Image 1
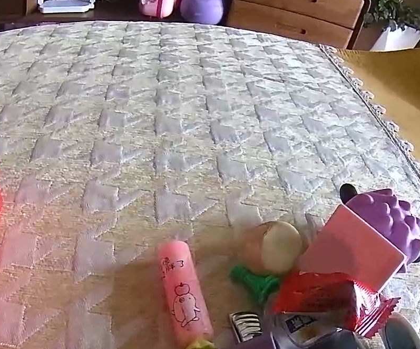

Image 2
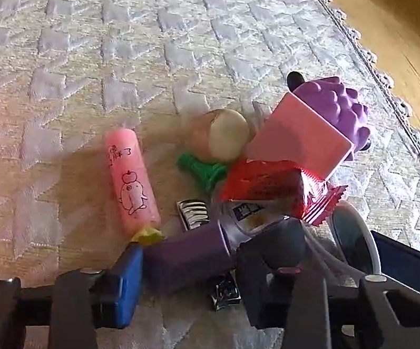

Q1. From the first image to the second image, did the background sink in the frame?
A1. no

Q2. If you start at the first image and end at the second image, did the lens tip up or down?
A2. down

